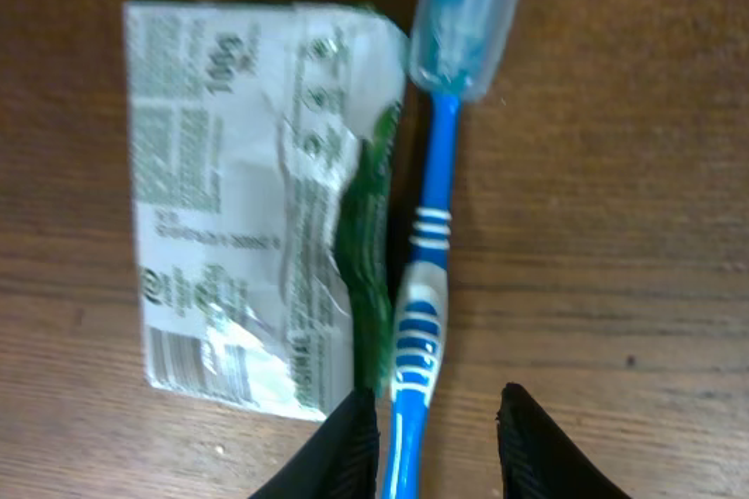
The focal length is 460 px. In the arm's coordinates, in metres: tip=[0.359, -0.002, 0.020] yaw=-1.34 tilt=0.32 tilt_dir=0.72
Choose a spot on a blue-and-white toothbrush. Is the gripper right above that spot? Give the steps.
Blue-and-white toothbrush: pixel (461, 26)
Going straight down, the gripper lands at: (456, 355)
Gap right in the image ≈ 0.002 m
Gap up in the image ≈ 0.078 m
Image right, in the arm's axes = (cos(yaw), sin(yaw)) = (cos(-1.34), sin(-1.34)) = (0.229, -0.973)
Image up, in the arm's axes = (-sin(yaw), cos(yaw)) = (0.973, 0.229)
Move = gap right × image right + gap up × image up = 0.002 × (0.229, -0.973) + 0.078 × (0.973, 0.229) = (0.076, 0.016) m
New position = tip + move = (0.359, -0.002) + (0.076, 0.016) = (0.435, 0.014) m
Distance to move = √(0.076² + 0.016²) = 0.078 m
Lined up (within 0.02 m)? 0.078 ≥ 0.02, so no
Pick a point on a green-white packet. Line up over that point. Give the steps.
Green-white packet: pixel (267, 82)
Going straight down, the gripper lands at: (456, 355)
Gap right in the image ≈ -0.033 m
Gap up in the image ≈ 0.065 m
Image right, in the arm's axes = (cos(yaw), sin(yaw)) = (cos(-1.34), sin(-1.34)) = (0.229, -0.973)
Image up, in the arm's axes = (-sin(yaw), cos(yaw)) = (0.973, 0.229)
Move = gap right × image right + gap up × image up = -0.033 × (0.229, -0.973) + 0.065 × (0.973, 0.229) = (0.056, 0.047) m
New position = tip + move = (0.359, -0.002) + (0.056, 0.047) = (0.415, 0.045) m
Distance to move = √(0.056² + 0.047²) = 0.073 m
Already lined up (within 0.02 m)? 0.073 ≥ 0.02, so no
